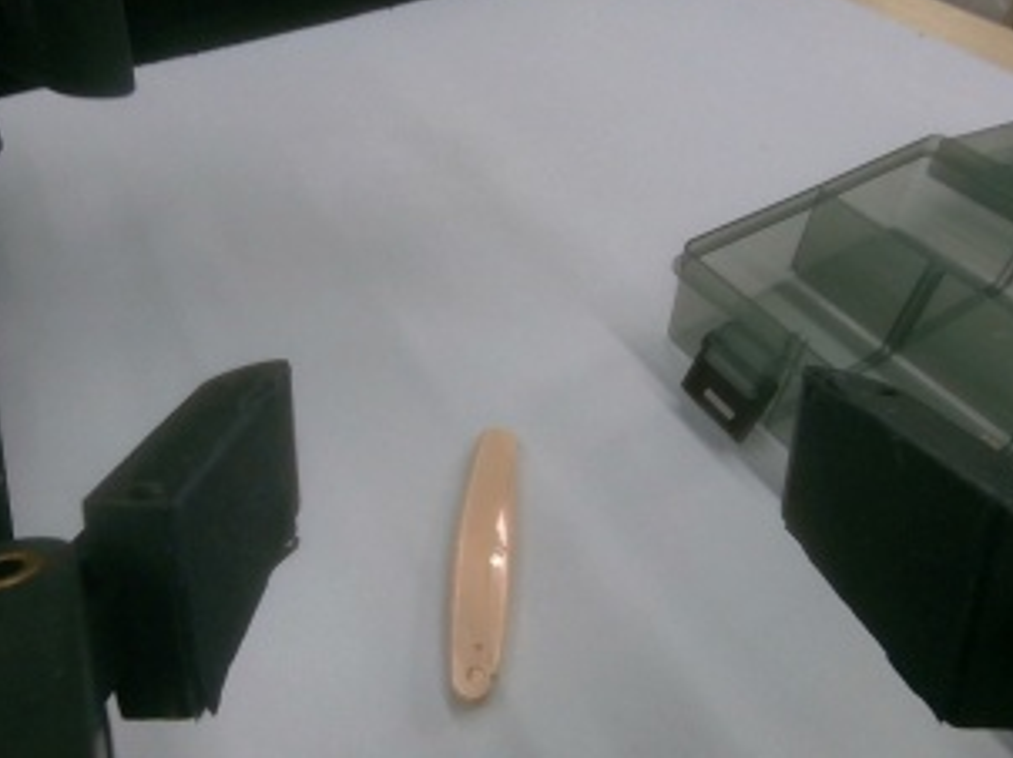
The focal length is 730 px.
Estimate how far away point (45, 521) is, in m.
0.218
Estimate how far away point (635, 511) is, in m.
0.218
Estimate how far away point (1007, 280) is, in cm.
27.2
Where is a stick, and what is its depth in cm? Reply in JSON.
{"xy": [481, 561], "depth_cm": 20.3}
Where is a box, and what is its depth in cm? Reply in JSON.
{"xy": [940, 306], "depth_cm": 25.1}
